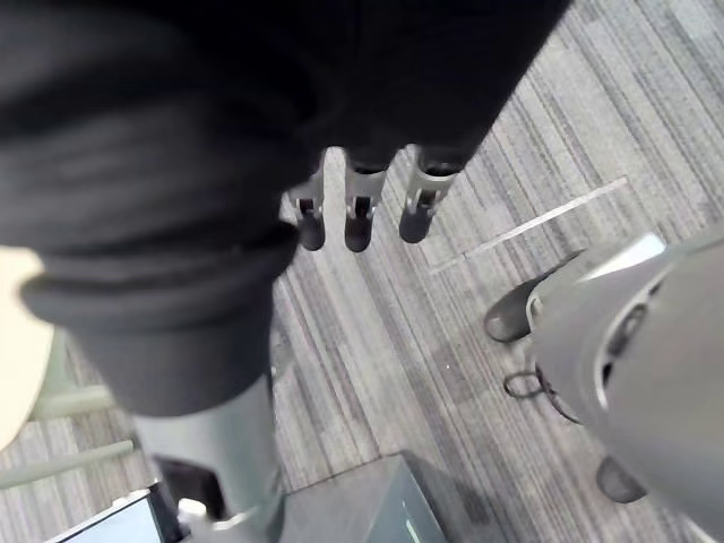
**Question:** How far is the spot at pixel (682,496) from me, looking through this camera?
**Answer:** roughly 0.111 meters

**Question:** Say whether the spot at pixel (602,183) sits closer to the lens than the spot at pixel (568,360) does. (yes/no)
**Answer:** no

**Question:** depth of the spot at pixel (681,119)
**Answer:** roughly 0.505 meters

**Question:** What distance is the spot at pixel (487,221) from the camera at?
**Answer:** roughly 0.565 meters

